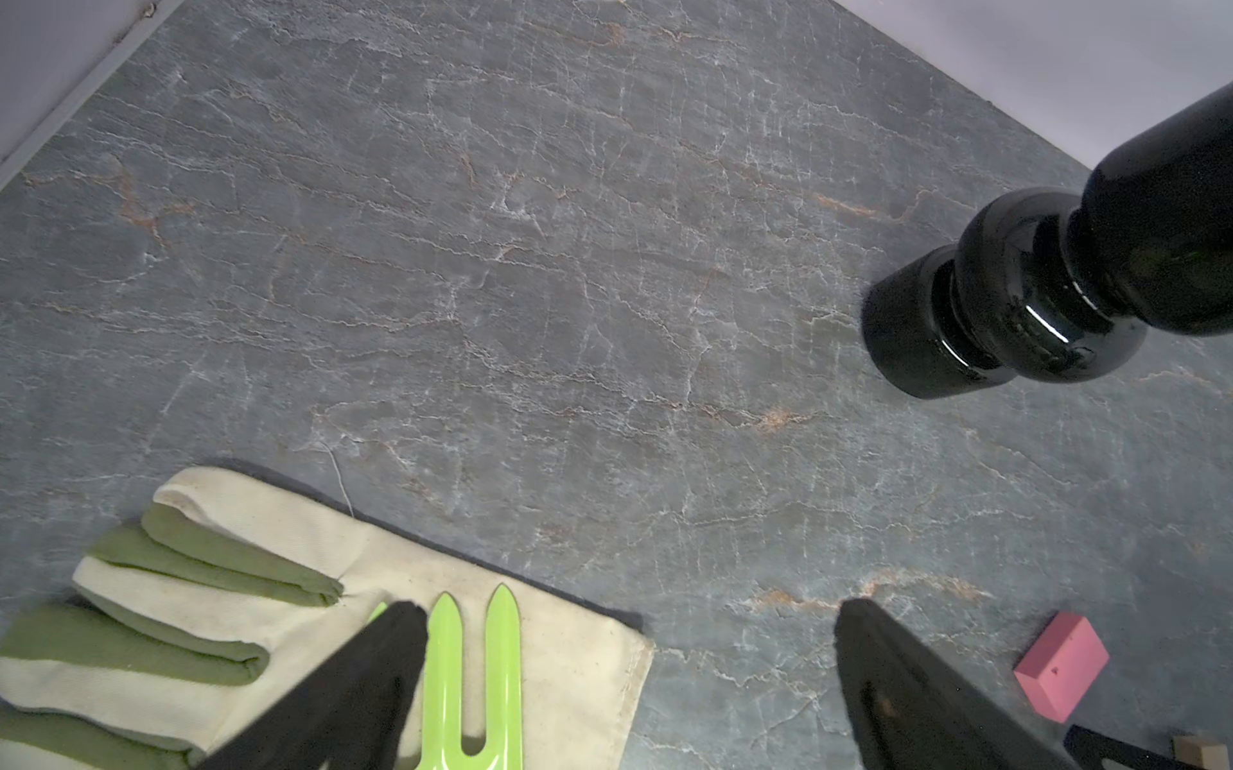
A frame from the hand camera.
Q1. Measure longest side of the pink block.
A1. about 63 mm

